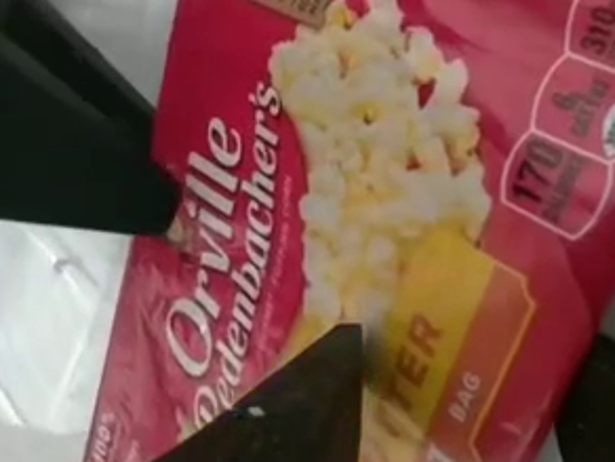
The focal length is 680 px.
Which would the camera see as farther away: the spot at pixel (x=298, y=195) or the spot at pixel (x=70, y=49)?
the spot at pixel (x=70, y=49)
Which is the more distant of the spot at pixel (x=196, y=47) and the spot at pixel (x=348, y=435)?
the spot at pixel (x=196, y=47)
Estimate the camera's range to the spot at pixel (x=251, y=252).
4.9 inches
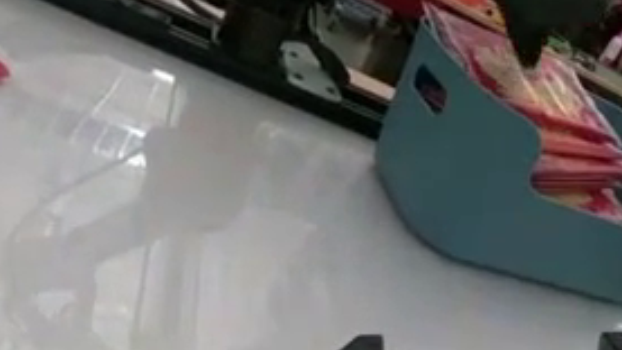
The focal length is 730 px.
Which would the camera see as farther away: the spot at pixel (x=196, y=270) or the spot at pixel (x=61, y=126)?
the spot at pixel (x=61, y=126)
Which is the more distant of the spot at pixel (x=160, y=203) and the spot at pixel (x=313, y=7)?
the spot at pixel (x=313, y=7)
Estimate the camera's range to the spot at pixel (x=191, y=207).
16.3 inches
